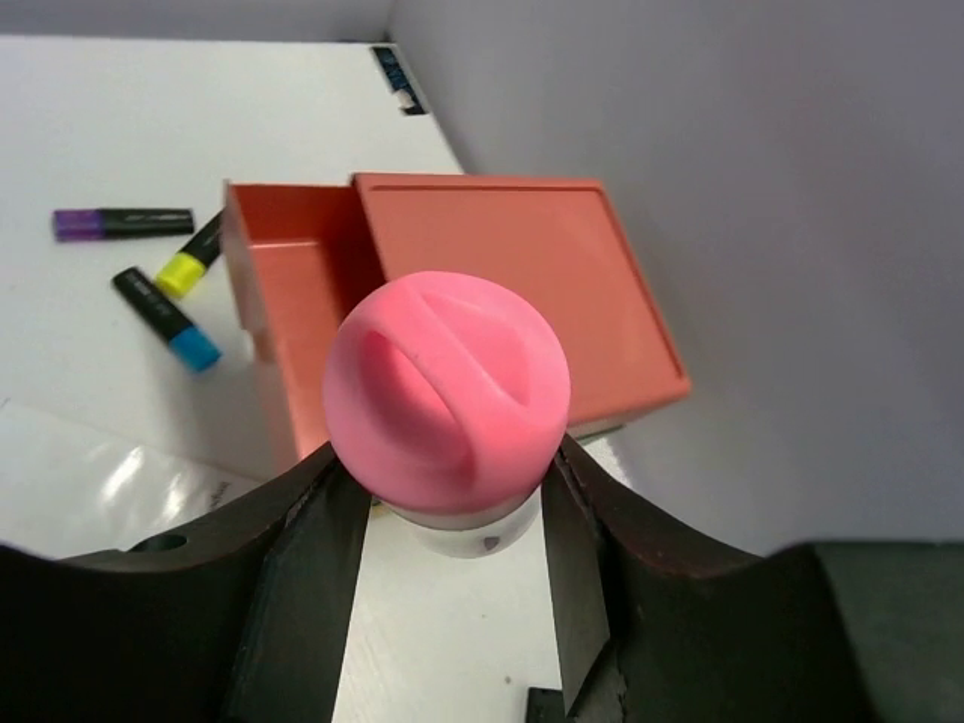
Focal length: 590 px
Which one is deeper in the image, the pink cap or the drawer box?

the drawer box

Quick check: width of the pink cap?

approx. 4.5 cm

